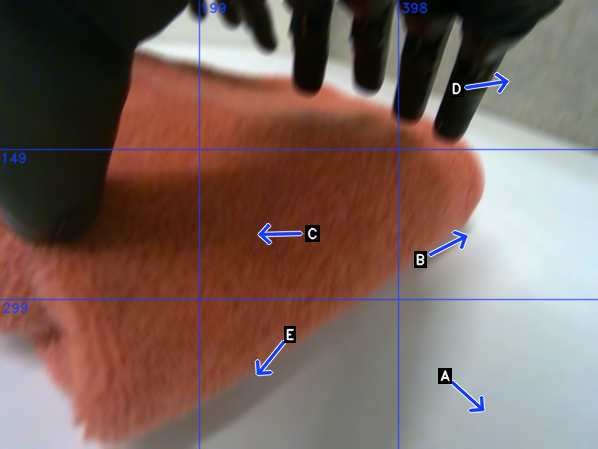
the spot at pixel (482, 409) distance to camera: 12.4 centimetres
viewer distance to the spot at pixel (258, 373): 12.3 centimetres
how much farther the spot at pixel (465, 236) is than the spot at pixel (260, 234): 10.2 centimetres
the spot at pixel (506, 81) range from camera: 55.9 centimetres
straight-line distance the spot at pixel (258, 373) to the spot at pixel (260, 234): 4.7 centimetres
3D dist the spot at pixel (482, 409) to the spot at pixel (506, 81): 57.8 centimetres
